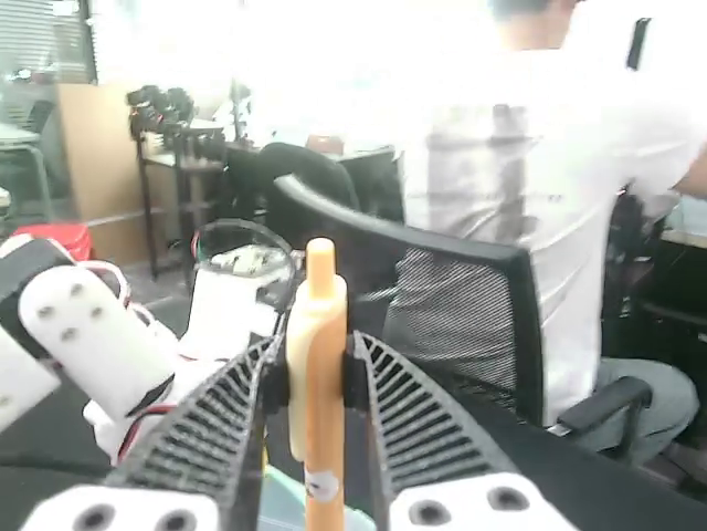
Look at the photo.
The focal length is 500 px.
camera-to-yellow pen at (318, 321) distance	0.12 metres.
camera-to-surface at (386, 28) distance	2.24 metres.
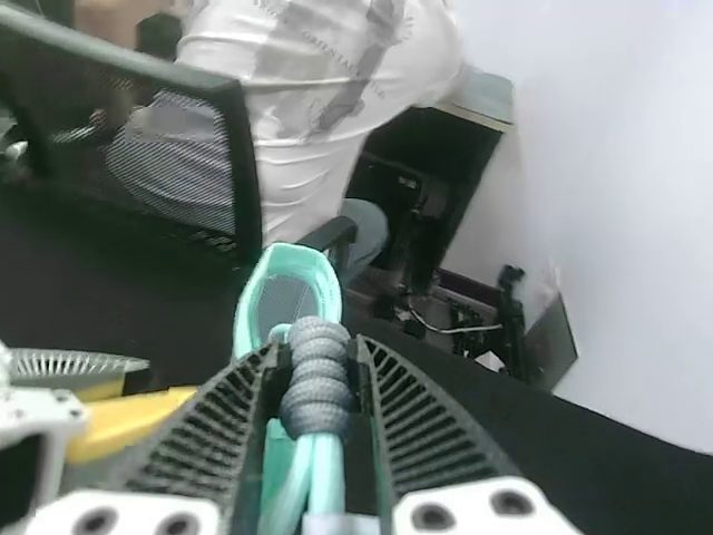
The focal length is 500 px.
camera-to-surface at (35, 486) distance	0.16 metres.
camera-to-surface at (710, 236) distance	0.74 metres.
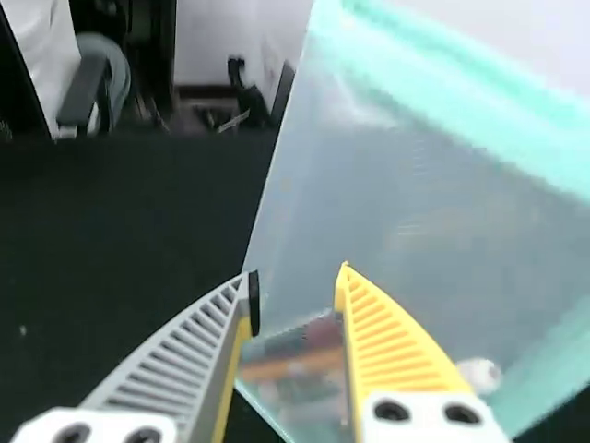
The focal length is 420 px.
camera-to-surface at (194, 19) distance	1.18 metres.
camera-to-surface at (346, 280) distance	0.14 metres.
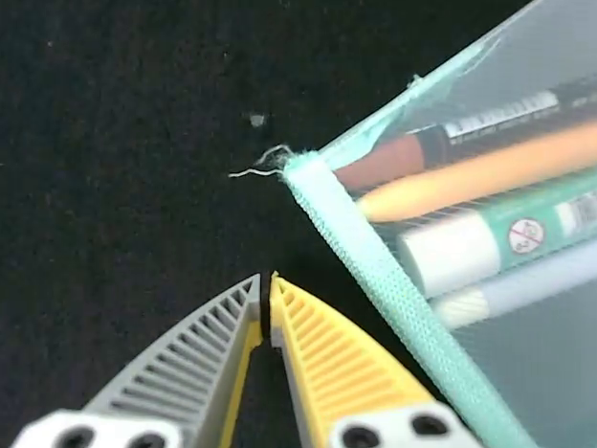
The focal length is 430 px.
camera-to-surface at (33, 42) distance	0.14 metres.
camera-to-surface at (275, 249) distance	0.13 metres.
